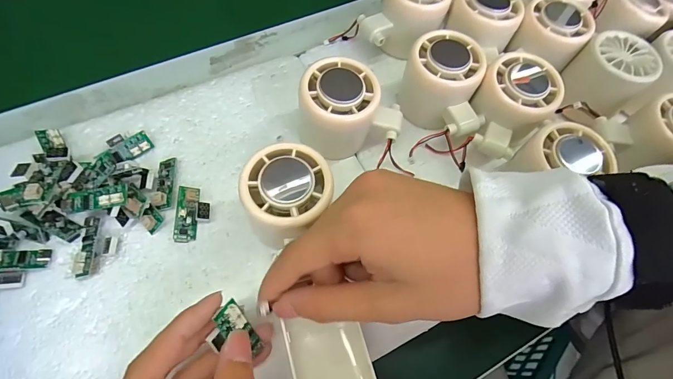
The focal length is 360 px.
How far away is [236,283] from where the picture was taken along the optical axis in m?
0.238

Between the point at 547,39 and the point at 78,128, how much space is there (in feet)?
1.220

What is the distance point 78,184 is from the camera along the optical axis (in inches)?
9.54

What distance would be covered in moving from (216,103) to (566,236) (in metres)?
0.257

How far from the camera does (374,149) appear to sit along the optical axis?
0.291 metres

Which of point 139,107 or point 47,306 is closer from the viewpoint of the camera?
point 47,306

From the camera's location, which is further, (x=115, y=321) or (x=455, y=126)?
(x=455, y=126)

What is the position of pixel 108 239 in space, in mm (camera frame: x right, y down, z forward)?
(-153, 33, 245)

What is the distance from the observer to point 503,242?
160 mm

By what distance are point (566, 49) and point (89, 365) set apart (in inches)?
15.76

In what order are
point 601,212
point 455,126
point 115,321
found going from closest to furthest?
point 601,212 < point 115,321 < point 455,126

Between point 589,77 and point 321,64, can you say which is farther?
point 589,77

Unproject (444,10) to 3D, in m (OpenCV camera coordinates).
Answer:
(0.088, -0.145, 0.296)

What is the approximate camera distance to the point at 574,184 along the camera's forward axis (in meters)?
0.167

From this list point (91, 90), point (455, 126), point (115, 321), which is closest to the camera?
point (115, 321)

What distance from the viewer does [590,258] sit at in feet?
0.500

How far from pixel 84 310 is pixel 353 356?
6.67 inches

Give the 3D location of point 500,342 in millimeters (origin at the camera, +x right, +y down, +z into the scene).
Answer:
(112, 105, 250)

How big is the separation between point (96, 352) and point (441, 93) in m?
0.282

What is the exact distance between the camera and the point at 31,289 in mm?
229

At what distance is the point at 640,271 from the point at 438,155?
6.38 inches

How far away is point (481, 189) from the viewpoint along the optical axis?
0.582 feet

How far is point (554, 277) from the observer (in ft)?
0.513
